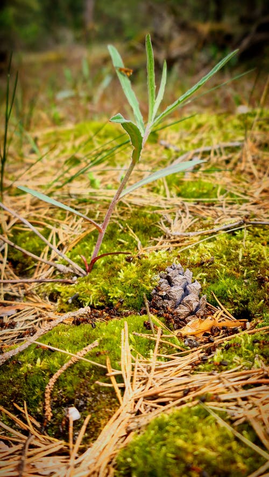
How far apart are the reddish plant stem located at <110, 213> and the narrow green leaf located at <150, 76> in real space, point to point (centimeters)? approx. 8.6 cm
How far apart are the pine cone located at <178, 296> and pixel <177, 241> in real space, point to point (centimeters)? approx. 5.7 cm
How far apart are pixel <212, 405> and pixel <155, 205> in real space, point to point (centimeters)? approx. 16.7 cm
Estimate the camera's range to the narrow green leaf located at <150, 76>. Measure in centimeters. approx. 20.8 cm
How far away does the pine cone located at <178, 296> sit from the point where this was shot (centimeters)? approx. 20.6 cm
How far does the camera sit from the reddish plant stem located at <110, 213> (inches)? approx. 8.7 in
